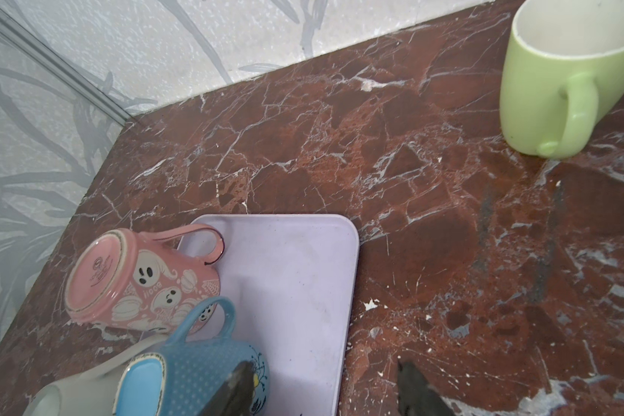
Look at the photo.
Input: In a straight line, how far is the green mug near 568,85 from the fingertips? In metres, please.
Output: 0.222 metres, roughly.
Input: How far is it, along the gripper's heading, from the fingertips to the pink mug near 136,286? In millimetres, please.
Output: Around 125 millimetres to go.
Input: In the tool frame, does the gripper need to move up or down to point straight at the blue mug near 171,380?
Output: In the gripper frame, the vertical direction toward the blue mug near 171,380 is down.
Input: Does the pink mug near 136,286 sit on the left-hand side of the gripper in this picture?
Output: Yes.
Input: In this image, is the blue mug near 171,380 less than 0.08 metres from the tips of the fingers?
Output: No.
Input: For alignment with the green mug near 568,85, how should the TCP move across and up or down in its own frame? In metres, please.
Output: Move the gripper 0.162 metres right and 0.090 metres up.
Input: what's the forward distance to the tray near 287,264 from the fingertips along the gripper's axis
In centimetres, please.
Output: Estimated 18.7 centimetres.
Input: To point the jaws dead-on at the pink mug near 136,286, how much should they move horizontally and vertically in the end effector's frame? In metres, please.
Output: To center the pink mug near 136,286 on the tool axis, the gripper moves 0.166 metres left and 0.061 metres down.
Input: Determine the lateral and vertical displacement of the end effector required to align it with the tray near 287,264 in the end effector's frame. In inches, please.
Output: The alignment correction needed for the tray near 287,264 in the gripper's own frame is 1.5 inches left and 3.3 inches down.
